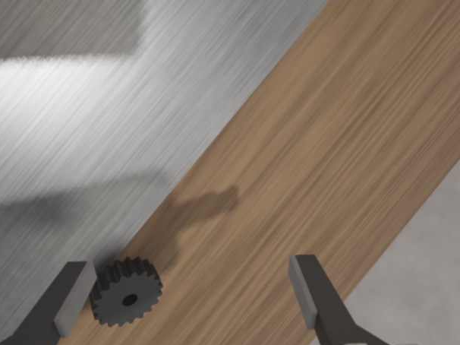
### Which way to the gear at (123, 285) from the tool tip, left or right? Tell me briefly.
Measured against the claw, the gear at (123, 285) lies left.

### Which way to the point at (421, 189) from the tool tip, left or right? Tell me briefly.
Measured against the claw, the point at (421, 189) lies right.

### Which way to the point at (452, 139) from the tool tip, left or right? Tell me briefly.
Measured against the claw, the point at (452, 139) lies right.

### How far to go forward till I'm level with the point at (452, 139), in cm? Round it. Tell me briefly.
The approach depth from the fingertips to the point at (452, 139) is about 22 cm.

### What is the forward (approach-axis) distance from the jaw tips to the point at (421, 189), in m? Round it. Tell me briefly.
The axial distance from the jaws to the point at (421, 189) is 0.21 m.

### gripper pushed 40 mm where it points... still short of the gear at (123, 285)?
No.

